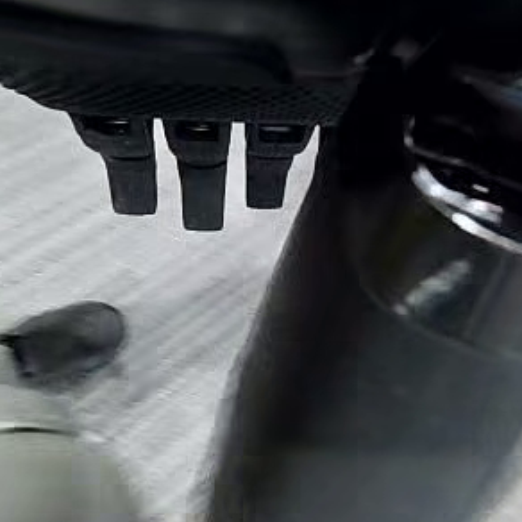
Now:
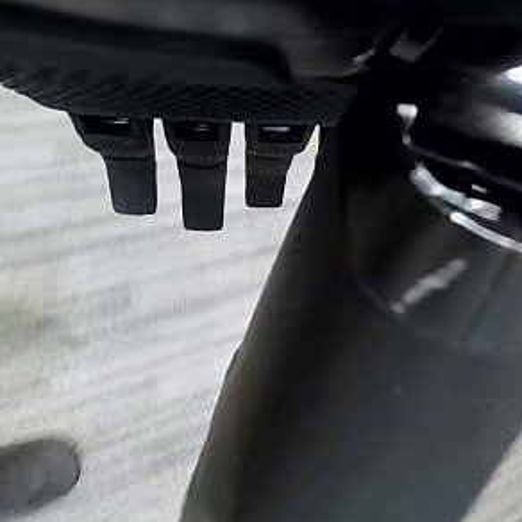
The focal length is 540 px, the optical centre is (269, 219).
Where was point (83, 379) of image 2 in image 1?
hidden
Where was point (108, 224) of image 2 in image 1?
out of view
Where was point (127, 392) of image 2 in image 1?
hidden
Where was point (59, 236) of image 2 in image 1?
out of view
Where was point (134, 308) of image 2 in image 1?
hidden
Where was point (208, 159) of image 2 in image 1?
on the gripper
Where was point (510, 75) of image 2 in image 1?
moved
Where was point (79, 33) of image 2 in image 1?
on the gripper
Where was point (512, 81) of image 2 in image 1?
moved
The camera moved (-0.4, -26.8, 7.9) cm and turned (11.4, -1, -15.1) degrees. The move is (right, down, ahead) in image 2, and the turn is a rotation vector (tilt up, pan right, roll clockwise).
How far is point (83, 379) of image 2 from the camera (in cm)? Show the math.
In image 1: hidden, so can't triangulate
Estimated depth ≈ 58.4 cm
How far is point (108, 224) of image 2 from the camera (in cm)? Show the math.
In image 1: out of view, so can't triangulate
Estimated depth ≈ 63.0 cm
